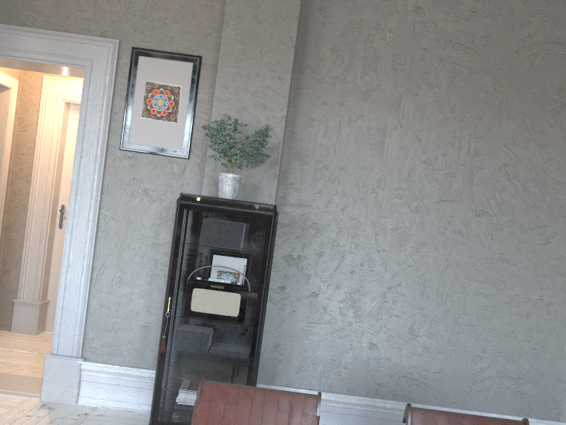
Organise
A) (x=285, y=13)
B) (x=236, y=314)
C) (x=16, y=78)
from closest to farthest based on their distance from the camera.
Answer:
(x=236, y=314), (x=285, y=13), (x=16, y=78)

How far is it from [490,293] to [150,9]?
2.92 metres

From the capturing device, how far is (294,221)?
4.34m

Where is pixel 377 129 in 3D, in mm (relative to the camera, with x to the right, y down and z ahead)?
(626, -546, 4335)

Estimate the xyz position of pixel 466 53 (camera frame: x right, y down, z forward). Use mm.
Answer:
(1204, -1047, 4324)

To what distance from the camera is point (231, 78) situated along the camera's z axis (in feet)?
13.6

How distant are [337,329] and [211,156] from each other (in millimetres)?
1402

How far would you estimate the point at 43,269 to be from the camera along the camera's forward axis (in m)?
6.21

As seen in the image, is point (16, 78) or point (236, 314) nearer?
point (236, 314)

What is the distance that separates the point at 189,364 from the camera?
3.73 m

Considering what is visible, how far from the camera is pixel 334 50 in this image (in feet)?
14.3

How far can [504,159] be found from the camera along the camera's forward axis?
170 inches

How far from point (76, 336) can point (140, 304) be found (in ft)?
1.53

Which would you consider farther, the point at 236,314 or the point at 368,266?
the point at 368,266

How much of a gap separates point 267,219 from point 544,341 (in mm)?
2087

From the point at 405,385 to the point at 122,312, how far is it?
1940 millimetres

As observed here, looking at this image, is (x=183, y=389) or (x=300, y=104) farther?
(x=300, y=104)

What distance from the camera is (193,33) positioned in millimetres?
4365

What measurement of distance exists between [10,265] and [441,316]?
4.06 m

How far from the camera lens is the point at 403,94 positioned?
433 centimetres

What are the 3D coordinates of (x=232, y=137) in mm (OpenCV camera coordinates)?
(-304, -452, 4010)

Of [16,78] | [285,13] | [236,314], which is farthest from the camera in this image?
[16,78]

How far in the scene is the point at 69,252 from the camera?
4.35 meters
